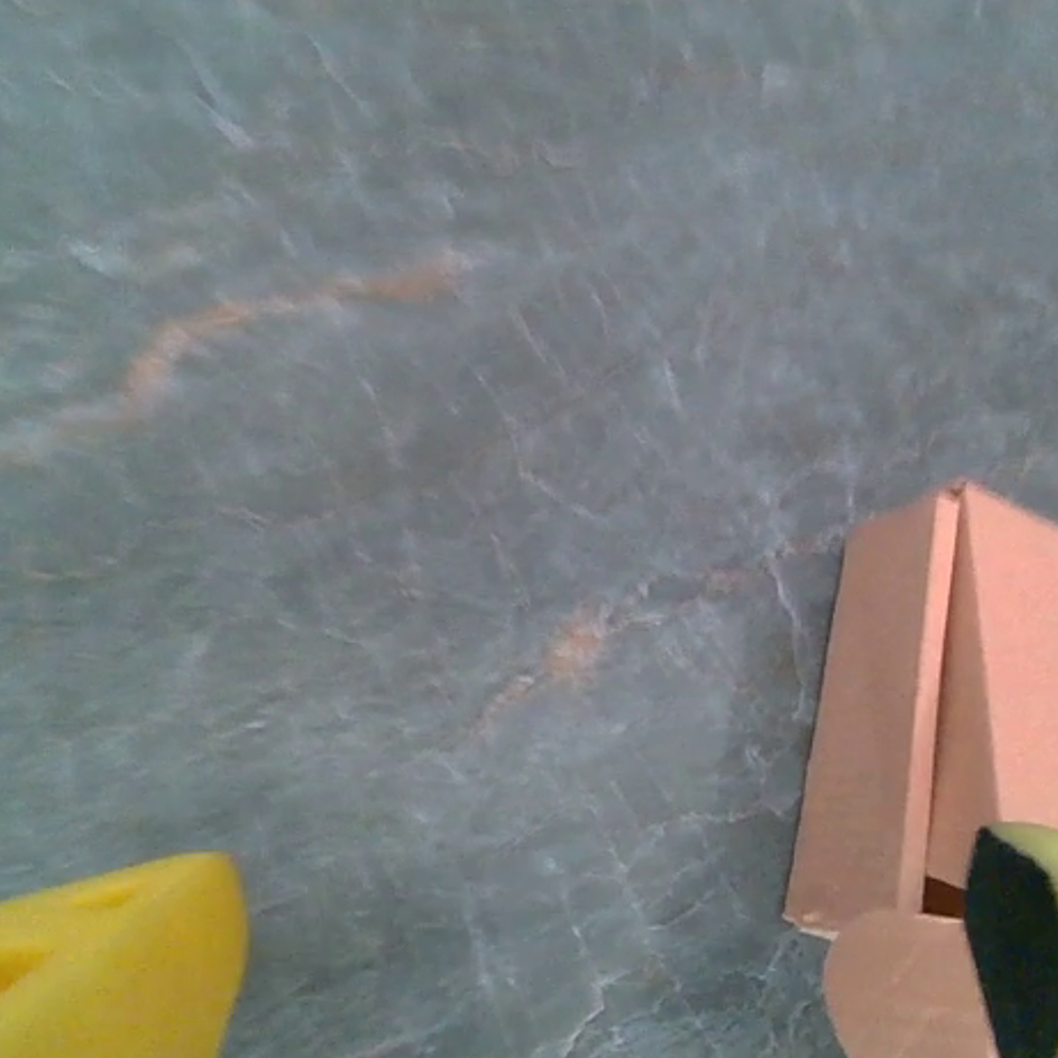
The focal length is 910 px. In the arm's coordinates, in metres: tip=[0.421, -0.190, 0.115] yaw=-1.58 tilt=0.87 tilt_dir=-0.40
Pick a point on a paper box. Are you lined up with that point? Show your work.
Paper box: at (1022, 675)
Going straight down, the gripper lands at: (397, 864)
Gap right in the picture: about 0.121 m
Gap up in the picture: about 0.037 m
Picture right, in the arm's axes = (cos(yaw), sin(yaw)) = (cos(-1.58), sin(-1.58)) = (-0.009, -1.000)
Picture up, in the arm's axes = (-sin(yaw), cos(yaw)) = (1.000, -0.009)
Move = gap right * picture right + gap up * picture up = 0.121 * (-0.009, -1.000) + 0.037 * (1.000, -0.009) = (0.036, -0.121) m
Goal = tip + move = (0.421, -0.190) + (0.036, -0.121) = (0.457, -0.311) m
Length of the move = sqrt(0.036^2 + (-0.121)^2) = 0.126 m
Lined up (within 0.02 m)? 0.126 >= 0.02, so no
